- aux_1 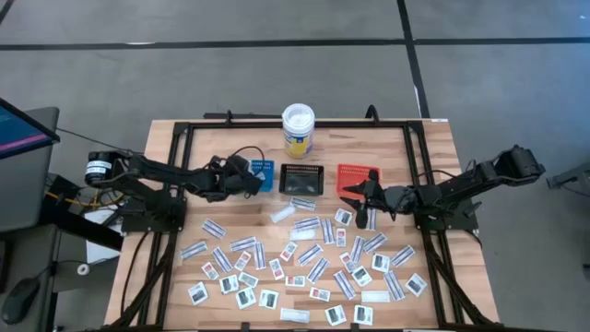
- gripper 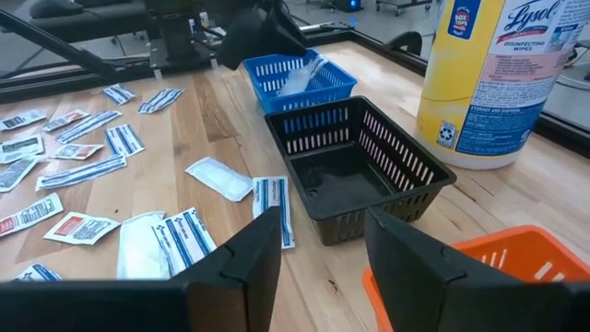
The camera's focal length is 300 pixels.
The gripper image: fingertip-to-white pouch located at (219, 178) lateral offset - left by 9.1 cm
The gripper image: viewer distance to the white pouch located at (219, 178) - 31.4 cm
